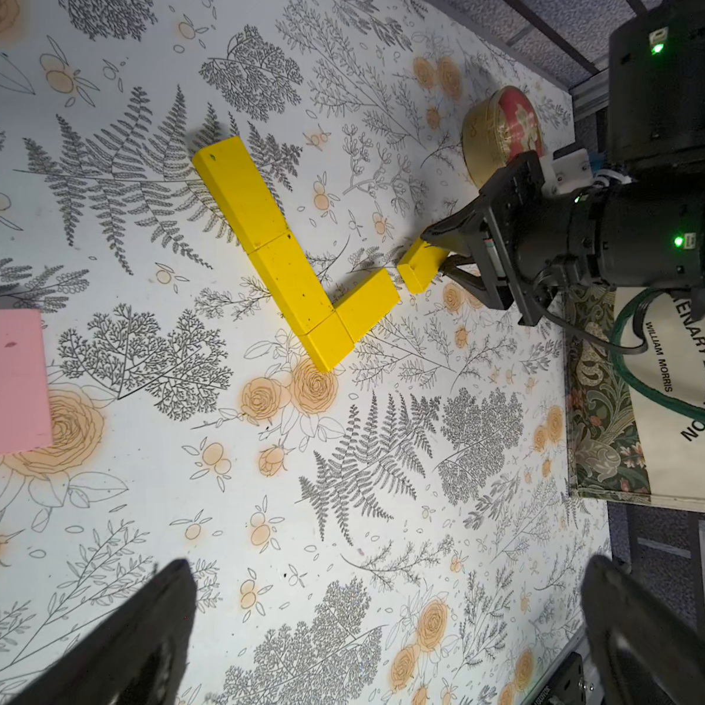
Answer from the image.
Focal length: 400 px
(1) If the yellow blocks were moved to the opposite side of the gripper, would it then be to the right of the gripper from the camera's view?
A: no B: yes
Solution: B
(2) To approach the yellow blocks from its side facing toward the gripper, should you come in from the right or left, in the camera's view?
A: left B: right
Solution: B
(3) Which way should the gripper drift, right or left, to steer clear of the tin seen at (x=504, y=130)?
A: right B: left
Solution: B
